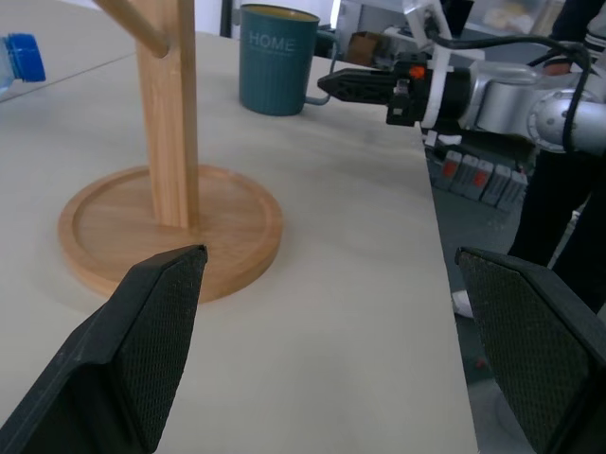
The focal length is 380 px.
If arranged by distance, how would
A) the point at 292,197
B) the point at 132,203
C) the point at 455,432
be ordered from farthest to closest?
1. the point at 292,197
2. the point at 132,203
3. the point at 455,432

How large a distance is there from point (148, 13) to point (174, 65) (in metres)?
0.022

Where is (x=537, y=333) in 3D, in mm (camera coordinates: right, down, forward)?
(45, 20, 70)

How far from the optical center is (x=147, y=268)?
0.252ft

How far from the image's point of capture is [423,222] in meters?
0.300

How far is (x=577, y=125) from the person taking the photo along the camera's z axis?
320 mm

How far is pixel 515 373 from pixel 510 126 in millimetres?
334

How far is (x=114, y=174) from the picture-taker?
25.0 cm

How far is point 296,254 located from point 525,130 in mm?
258

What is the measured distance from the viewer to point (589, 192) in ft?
3.073

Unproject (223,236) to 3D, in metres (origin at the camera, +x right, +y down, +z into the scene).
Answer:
(-0.047, 0.005, 0.223)

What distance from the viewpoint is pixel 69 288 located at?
0.189 meters

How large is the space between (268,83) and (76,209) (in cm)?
25.0

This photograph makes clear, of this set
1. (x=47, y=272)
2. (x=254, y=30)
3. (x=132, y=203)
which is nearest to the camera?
(x=47, y=272)

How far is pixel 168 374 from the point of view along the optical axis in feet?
0.248

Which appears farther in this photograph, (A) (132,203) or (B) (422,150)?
(B) (422,150)

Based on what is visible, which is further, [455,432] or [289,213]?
[289,213]

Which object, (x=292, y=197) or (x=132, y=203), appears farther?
(x=292, y=197)

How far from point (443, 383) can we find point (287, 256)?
4.44 inches

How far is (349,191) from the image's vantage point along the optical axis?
1.035 ft

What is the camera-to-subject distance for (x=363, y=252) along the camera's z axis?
0.255m

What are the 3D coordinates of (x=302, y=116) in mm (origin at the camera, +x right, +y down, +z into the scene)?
(0, -128, 430)

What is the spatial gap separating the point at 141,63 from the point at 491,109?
31.0 cm
